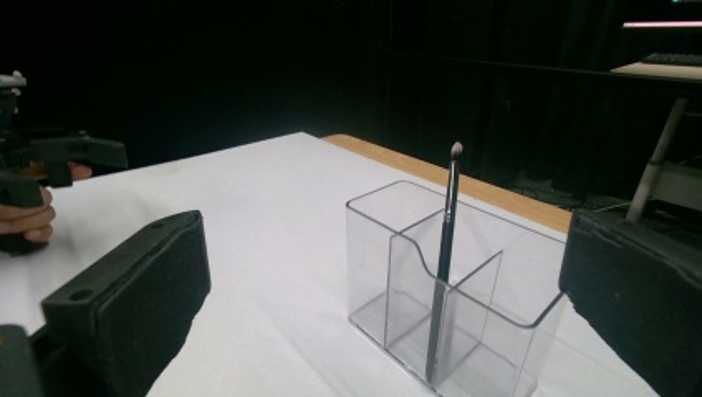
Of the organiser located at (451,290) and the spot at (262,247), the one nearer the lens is the organiser located at (451,290).
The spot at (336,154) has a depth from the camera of 24.7 inches.
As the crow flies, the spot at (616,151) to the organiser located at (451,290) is 80.8 inches.
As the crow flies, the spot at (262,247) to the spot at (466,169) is 57.1 inches.
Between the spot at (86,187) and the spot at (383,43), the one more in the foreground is the spot at (86,187).
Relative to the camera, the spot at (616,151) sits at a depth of 69.8 inches.
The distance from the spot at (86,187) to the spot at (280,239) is 12.5 inches.
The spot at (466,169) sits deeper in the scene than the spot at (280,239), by 50.5 inches.
